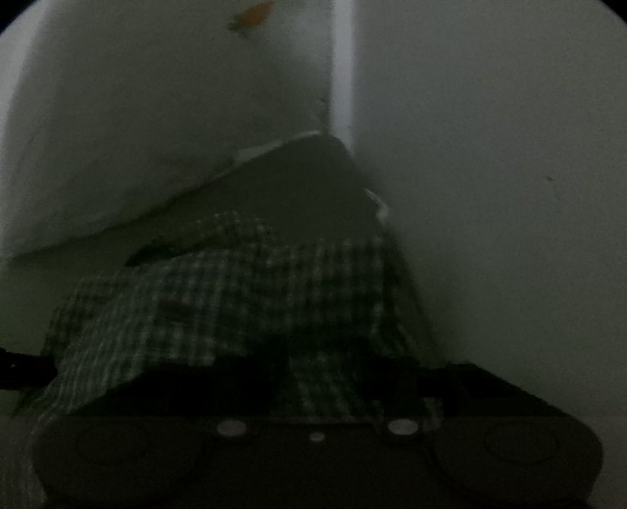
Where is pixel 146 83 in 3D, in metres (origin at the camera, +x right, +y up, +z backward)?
(-0.178, 0.191, -0.213)

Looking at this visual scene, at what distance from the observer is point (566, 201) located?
0.090m

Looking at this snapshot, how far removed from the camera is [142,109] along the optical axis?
23.0 cm

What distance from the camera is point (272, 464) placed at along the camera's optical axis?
0.044 metres

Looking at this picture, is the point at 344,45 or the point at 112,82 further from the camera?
the point at 344,45

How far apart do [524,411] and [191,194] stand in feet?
1.140

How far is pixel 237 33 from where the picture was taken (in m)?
0.219

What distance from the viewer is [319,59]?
272 millimetres

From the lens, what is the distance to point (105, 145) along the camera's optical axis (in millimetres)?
233

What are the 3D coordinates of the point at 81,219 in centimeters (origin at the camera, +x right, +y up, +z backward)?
(-29.2, 6.3, -26.3)

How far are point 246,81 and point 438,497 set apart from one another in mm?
350

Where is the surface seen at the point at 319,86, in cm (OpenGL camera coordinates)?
(-0.1, 21.8, -29.6)

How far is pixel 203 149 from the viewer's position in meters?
0.297

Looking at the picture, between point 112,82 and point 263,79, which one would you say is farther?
point 263,79

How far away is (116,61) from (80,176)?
0.447 feet

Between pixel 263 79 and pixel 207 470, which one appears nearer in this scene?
pixel 207 470

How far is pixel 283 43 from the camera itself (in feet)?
0.809

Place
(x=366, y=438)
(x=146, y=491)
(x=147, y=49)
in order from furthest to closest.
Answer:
(x=147, y=49), (x=366, y=438), (x=146, y=491)

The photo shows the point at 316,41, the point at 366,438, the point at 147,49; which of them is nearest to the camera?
the point at 366,438

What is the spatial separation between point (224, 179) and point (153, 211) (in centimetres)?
9.4

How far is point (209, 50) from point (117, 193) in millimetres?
191

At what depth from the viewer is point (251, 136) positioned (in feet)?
1.025

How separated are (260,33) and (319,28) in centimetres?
6.8
